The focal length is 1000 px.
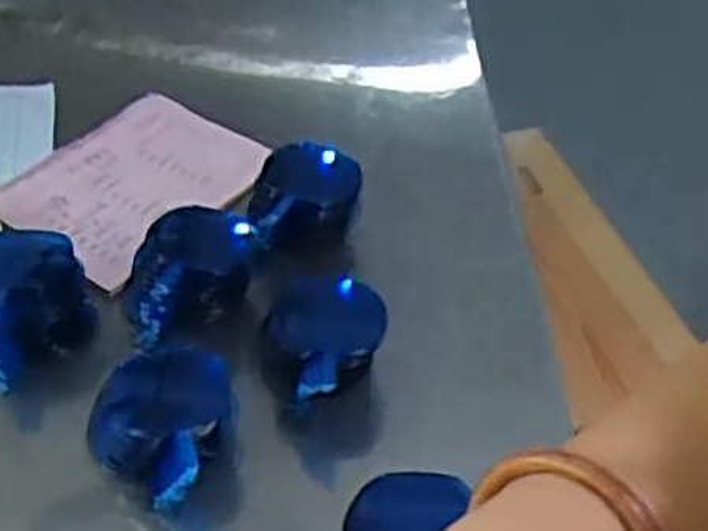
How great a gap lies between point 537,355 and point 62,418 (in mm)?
291

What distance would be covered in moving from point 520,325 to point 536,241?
301mm

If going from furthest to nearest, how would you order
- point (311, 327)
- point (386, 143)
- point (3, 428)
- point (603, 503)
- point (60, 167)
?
1. point (386, 143)
2. point (60, 167)
3. point (311, 327)
4. point (3, 428)
5. point (603, 503)

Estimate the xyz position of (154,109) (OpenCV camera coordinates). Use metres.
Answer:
(-0.159, -0.125, 0.801)

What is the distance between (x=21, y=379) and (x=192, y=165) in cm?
21.3

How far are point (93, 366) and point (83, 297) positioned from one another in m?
0.046

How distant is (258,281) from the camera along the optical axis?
27.09 inches

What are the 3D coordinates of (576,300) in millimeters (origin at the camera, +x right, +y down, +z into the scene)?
(189, 30, 849)

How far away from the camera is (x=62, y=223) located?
0.700 meters

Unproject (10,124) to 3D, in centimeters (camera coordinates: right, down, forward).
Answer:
(-26.6, -10.9, 77.8)

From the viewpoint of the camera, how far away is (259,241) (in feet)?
2.158

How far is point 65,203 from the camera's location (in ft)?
2.333

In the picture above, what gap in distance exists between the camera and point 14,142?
2.501 ft

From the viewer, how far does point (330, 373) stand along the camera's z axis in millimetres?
546

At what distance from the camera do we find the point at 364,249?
0.685m

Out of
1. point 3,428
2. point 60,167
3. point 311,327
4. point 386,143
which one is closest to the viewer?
point 3,428

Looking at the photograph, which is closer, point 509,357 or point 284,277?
point 509,357

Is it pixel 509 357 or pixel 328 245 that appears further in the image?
pixel 328 245

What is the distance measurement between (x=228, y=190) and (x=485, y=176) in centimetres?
18.9

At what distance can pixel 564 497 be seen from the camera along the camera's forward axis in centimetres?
32.5

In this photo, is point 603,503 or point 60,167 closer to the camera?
point 603,503

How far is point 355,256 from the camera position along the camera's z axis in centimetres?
67.5

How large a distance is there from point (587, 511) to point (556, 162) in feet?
2.444
